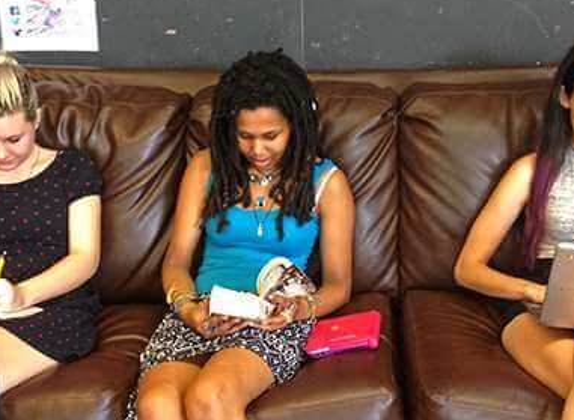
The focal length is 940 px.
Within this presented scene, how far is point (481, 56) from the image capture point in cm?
253

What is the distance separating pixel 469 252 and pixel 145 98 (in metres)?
0.88

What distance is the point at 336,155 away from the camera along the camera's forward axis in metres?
2.23

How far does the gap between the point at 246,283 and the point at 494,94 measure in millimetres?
754

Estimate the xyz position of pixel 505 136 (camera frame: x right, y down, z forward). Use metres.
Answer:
(0.51, -0.17, 2.19)

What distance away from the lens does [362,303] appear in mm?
2189

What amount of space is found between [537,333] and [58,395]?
0.95m

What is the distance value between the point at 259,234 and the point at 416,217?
0.41m

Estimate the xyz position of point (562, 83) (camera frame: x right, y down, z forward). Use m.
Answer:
(0.58, -0.27, 1.97)

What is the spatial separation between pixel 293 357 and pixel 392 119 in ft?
2.23

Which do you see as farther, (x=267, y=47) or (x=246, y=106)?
(x=267, y=47)

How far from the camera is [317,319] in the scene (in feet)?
6.71

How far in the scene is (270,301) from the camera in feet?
6.42

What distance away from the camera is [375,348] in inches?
76.9

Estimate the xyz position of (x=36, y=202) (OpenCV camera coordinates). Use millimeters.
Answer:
(-555, -17, 2101)

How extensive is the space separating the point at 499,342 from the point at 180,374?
0.68 meters

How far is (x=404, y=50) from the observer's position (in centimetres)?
254

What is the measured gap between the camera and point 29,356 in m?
1.92

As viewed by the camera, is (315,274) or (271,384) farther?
(315,274)

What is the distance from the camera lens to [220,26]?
2564 mm

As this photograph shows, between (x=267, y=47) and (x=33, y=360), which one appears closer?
(x=33, y=360)
